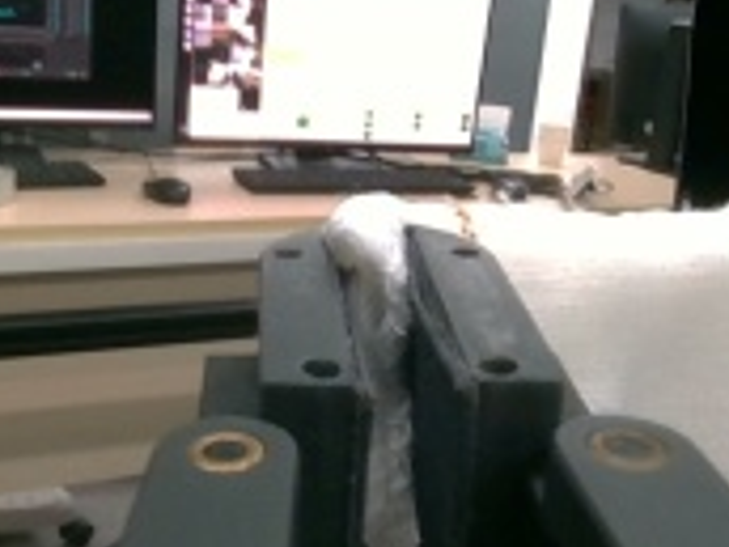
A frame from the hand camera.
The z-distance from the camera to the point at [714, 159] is 1.44 m.
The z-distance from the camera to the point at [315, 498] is 0.08 m.
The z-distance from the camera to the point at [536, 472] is 0.08 m.
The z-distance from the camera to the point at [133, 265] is 1.26 m.
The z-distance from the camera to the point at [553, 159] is 2.10 m.
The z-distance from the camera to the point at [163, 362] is 1.38 m.
